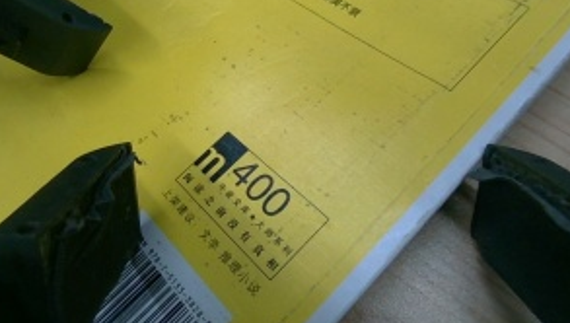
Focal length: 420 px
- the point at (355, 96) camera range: 11 cm
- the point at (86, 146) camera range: 10 cm
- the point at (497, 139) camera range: 10 cm
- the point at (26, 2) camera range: 11 cm
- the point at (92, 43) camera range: 12 cm
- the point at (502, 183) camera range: 8 cm
